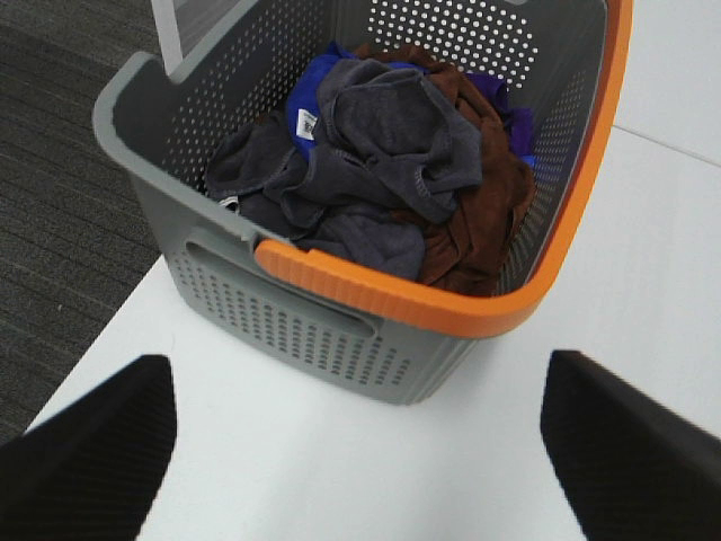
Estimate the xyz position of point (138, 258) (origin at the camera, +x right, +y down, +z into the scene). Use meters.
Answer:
(-0.500, 0.029, 1.266)

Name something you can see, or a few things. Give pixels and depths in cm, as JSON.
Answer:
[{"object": "dark charcoal towel", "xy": [377, 152], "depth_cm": 44.0}, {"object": "grey perforated basket", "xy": [327, 333], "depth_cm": 34.4}]

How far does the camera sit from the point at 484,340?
0.464 meters

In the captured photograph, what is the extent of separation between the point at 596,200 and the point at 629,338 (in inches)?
5.94

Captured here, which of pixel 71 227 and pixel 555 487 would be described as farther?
pixel 71 227

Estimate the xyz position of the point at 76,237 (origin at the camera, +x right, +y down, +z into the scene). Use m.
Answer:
(-0.644, -0.020, 1.279)

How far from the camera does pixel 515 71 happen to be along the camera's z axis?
549mm

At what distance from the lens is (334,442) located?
0.407 meters

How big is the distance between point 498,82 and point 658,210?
0.681 ft

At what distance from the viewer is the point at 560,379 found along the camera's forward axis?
11.3 cm

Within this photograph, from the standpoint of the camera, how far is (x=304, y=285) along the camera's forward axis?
277mm

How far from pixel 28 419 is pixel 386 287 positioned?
1068 mm

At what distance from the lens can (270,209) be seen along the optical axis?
438mm

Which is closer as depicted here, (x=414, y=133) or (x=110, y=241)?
(x=414, y=133)

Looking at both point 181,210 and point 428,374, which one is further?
point 428,374

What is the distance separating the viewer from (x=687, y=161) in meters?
0.611

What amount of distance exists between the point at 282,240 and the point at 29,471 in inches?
7.75

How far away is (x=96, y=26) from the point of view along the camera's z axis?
1.654m
